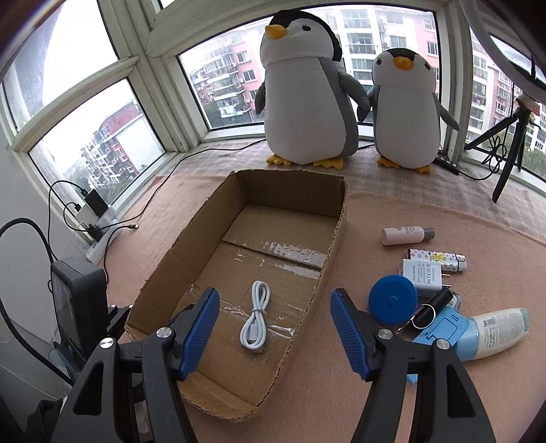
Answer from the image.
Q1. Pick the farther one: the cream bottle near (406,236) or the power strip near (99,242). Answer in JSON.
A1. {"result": "power strip"}

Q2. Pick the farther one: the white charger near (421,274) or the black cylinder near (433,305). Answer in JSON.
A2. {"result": "white charger"}

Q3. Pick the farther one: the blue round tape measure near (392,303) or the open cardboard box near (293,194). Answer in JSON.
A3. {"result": "open cardboard box"}

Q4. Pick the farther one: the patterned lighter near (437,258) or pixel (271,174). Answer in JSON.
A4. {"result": "pixel (271,174)"}

